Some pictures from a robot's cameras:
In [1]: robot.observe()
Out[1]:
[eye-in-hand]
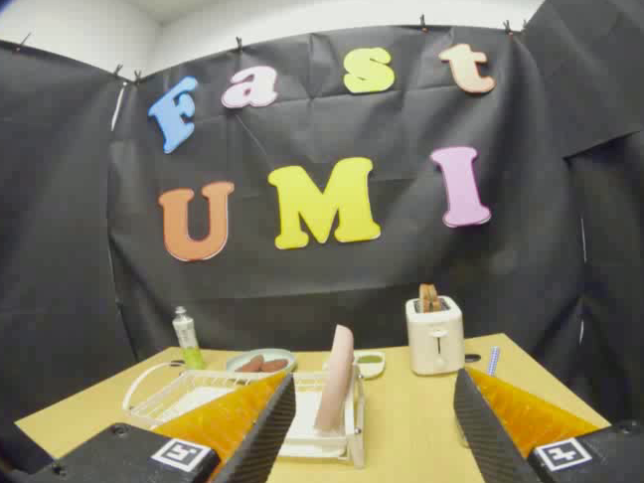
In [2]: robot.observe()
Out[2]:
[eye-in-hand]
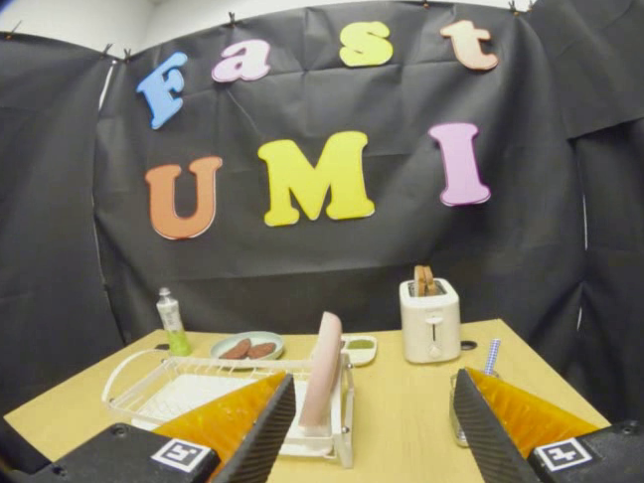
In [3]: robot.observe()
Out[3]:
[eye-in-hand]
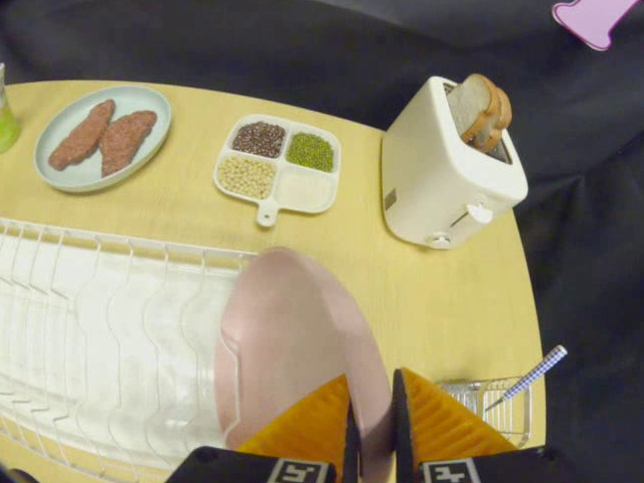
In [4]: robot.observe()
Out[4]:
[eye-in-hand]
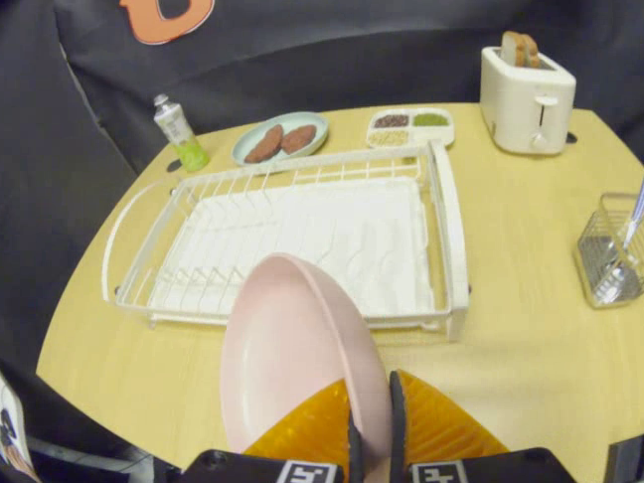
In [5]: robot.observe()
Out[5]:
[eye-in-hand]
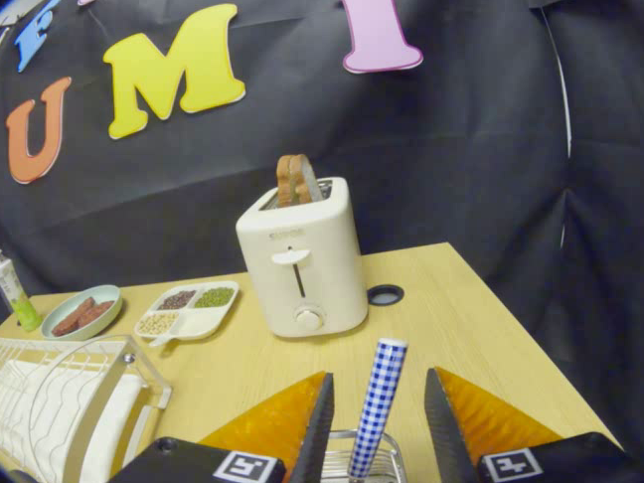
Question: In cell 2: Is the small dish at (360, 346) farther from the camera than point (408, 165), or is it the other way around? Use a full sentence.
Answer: Ranking the small dish at (360, 346) and point (408, 165) by depth, the farther comes out as point (408, 165).

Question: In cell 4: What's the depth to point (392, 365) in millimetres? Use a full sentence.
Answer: From the look of it, point (392, 365) is 281 mm from the camera.

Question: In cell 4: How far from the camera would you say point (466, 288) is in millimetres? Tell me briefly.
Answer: The camera is separated from point (466, 288) by 236 mm.

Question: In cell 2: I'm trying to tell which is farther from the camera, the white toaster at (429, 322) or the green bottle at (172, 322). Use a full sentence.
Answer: In terms of distance to the camera, between the white toaster at (429, 322) and the green bottle at (172, 322) the larger belongs to the green bottle.

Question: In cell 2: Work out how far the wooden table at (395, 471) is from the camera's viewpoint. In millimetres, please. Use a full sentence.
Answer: The z-distance from the camera to the wooden table at (395, 471) is 301 mm.

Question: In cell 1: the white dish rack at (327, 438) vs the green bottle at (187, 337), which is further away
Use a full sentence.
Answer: Depth comparison of the white dish rack at (327, 438) and the green bottle at (187, 337): the farther is the green bottle.

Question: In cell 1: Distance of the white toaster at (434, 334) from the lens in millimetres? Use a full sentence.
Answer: Along the camera's viewing axis, the white toaster at (434, 334) is 648 mm out.

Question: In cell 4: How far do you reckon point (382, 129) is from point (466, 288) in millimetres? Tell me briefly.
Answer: Between point (382, 129) and point (466, 288), the distance is 461 mm.

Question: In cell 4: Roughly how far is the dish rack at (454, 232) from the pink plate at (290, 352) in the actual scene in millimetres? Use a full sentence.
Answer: The estimated distance from the pink plate at (290, 352) to the dish rack at (454, 232) is 173 mm.

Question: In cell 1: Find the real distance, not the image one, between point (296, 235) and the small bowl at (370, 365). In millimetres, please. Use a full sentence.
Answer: The distance from point (296, 235) to the small bowl at (370, 365) is 527 mm.

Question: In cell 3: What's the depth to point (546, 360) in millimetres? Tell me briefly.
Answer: Point (546, 360) lies at roughly 232 mm from the camera.

